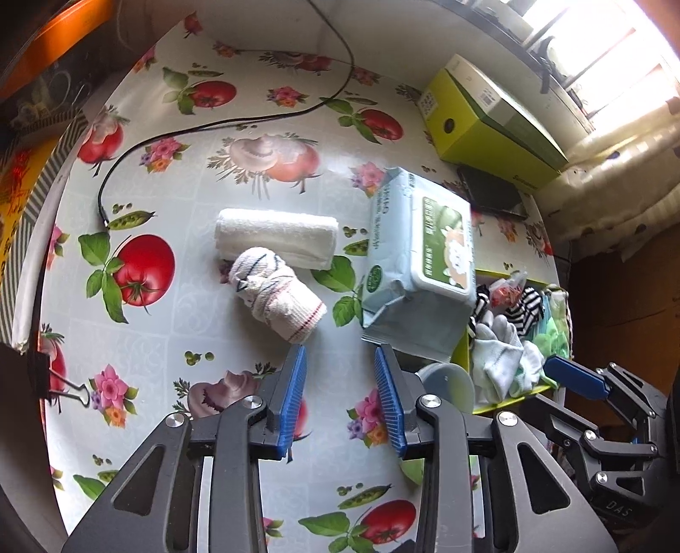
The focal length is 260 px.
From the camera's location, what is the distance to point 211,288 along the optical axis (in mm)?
206

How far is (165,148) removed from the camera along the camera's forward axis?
218 millimetres

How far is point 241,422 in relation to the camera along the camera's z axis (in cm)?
6.8

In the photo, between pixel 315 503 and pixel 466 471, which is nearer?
pixel 466 471

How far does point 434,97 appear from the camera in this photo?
0.328 m

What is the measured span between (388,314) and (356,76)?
0.413 metres

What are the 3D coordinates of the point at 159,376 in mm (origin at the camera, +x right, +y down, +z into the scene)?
(-151, 76, 173)

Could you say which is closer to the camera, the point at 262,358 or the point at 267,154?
the point at 262,358

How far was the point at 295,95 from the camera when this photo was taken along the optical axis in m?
0.295

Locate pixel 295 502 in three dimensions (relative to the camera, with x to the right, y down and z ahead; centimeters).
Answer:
(-4.0, 19.9, 17.7)

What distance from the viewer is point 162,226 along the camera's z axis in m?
0.203

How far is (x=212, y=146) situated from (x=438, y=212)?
24.8cm

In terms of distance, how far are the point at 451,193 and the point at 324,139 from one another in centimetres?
16.3

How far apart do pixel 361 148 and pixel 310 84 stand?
15.1 centimetres

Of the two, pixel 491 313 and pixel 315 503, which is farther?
pixel 491 313

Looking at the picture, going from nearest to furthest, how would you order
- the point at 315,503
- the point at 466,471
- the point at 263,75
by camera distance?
the point at 466,471 → the point at 315,503 → the point at 263,75

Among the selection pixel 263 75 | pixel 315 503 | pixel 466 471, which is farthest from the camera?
pixel 263 75

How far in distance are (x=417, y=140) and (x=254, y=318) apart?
342mm

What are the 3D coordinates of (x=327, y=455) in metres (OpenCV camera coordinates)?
(-0.010, 0.152, 0.198)

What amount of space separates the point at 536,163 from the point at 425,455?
49.3 centimetres

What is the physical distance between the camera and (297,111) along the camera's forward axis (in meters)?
0.286

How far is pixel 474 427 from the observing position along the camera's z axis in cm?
6.8

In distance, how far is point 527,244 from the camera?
14.62 inches
